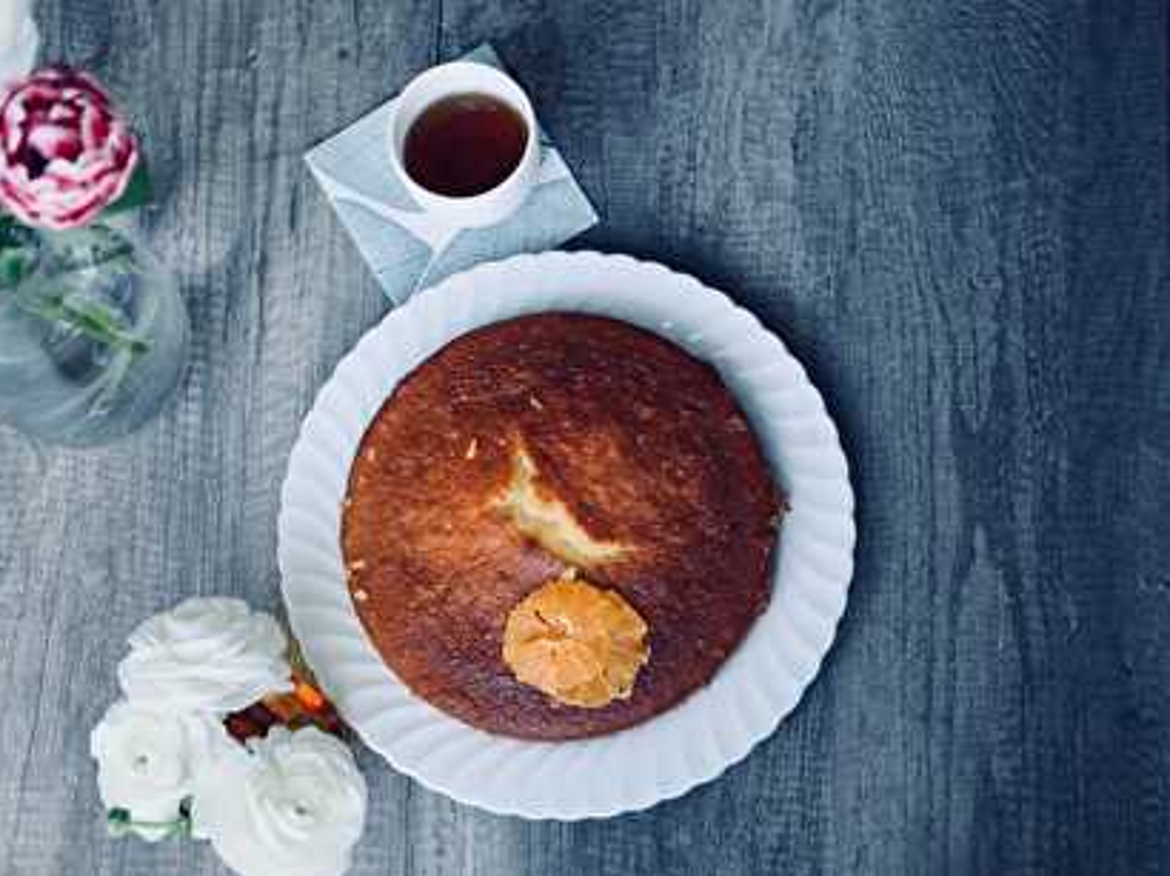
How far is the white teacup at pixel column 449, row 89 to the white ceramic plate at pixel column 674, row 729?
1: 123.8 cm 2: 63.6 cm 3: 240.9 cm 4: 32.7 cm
4
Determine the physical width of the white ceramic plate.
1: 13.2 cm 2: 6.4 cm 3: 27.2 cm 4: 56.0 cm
3
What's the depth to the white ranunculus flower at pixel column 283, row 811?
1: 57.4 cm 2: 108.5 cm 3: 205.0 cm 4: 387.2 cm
2
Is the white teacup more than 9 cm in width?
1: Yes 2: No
2
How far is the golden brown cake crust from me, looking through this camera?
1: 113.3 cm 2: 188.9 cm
1
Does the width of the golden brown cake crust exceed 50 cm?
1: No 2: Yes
1
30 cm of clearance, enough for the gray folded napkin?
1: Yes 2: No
1
